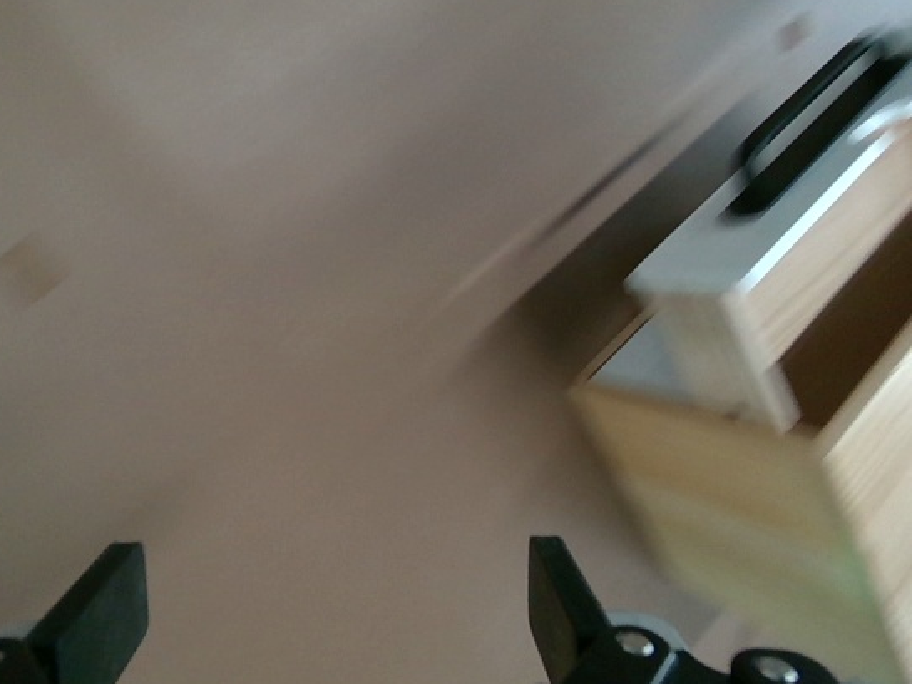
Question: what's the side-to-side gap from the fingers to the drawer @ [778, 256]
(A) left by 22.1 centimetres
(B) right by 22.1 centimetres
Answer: (B) right by 22.1 centimetres

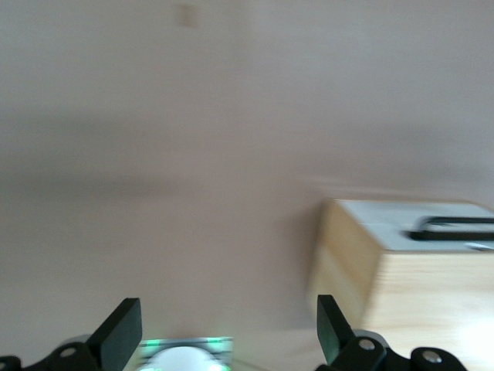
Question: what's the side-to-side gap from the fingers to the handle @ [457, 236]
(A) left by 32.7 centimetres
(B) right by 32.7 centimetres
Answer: (B) right by 32.7 centimetres

